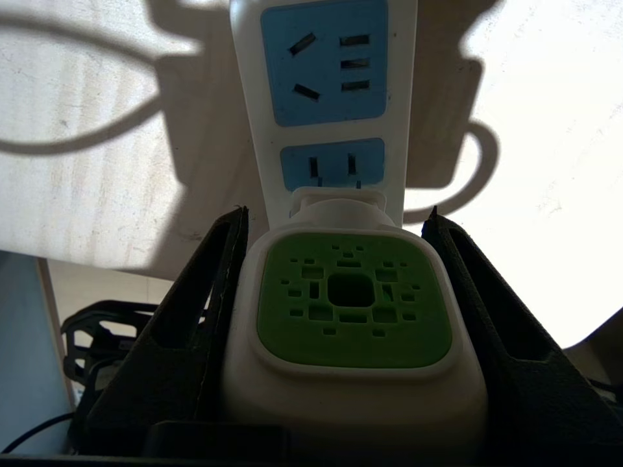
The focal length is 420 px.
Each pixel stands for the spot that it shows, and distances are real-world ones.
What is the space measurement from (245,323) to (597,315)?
24.1 centimetres

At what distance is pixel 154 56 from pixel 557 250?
20.0 centimetres

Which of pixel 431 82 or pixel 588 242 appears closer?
pixel 431 82

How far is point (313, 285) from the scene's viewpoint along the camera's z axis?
0.088 m

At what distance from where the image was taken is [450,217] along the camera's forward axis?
0.195 metres

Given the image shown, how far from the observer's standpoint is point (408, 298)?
0.087m

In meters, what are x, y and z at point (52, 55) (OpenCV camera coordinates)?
(-0.089, -0.061, 0.143)

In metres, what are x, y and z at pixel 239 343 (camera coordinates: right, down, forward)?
(-0.014, 0.021, 0.080)

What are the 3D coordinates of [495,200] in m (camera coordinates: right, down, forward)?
(0.082, -0.015, 0.189)

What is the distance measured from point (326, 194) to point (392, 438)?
7.5 centimetres

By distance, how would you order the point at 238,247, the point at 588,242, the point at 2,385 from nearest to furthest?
the point at 238,247 → the point at 588,242 → the point at 2,385

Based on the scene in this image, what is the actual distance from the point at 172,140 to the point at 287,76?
0.207ft

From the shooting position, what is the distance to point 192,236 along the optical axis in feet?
0.649

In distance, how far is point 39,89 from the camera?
0.151 metres

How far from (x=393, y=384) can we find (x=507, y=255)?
6.36 inches

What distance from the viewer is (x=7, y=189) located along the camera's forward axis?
0.178 meters

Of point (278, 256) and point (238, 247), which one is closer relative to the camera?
point (278, 256)

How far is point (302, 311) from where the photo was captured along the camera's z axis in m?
0.083

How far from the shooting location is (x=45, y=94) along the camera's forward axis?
15.2cm

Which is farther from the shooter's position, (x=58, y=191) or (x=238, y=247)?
(x=58, y=191)

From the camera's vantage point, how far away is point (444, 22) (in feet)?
0.463

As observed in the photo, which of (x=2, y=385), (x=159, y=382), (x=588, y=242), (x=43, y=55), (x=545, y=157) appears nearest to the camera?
(x=159, y=382)

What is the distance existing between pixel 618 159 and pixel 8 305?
1.334 meters
